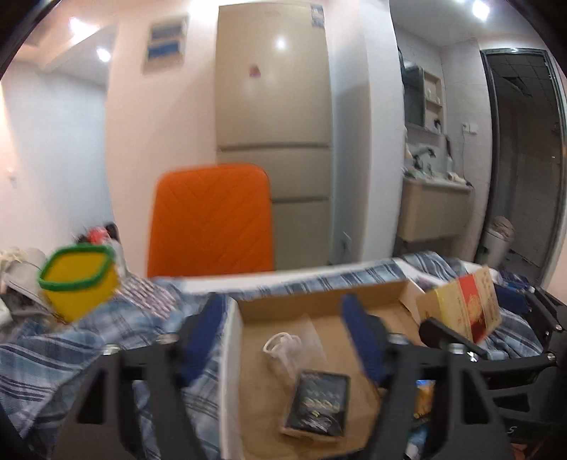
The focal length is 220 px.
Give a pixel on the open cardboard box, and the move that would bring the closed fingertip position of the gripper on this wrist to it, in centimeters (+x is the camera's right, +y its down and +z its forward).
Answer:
(319, 308), offset (4.4, 5.1, 12.7)

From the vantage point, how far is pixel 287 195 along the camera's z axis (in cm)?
96.7

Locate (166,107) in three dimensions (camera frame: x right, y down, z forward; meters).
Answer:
(-0.783, -0.877, 1.106)

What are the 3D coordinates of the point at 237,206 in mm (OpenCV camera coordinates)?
(-108, -77, 504)

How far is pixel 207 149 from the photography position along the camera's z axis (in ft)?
4.213

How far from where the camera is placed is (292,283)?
0.346 metres

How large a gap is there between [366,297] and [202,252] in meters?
0.423

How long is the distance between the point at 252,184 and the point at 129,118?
135.9 centimetres

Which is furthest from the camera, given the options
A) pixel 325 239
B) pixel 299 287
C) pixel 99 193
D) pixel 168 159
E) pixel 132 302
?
pixel 99 193

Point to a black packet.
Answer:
(317, 403)

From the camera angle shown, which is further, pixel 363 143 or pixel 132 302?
pixel 363 143

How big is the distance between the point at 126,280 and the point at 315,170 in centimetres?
86.5

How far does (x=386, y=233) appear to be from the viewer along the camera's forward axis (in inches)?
48.75

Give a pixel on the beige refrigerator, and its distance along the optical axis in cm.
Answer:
(273, 105), 80.3 cm

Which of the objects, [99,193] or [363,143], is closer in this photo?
[363,143]

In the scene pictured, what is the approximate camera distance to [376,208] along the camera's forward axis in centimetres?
116.2

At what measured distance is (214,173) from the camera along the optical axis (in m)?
0.509

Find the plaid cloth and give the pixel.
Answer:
(46, 357)

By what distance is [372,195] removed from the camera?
1125mm

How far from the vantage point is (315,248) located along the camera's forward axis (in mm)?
1096

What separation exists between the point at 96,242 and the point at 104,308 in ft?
8.543
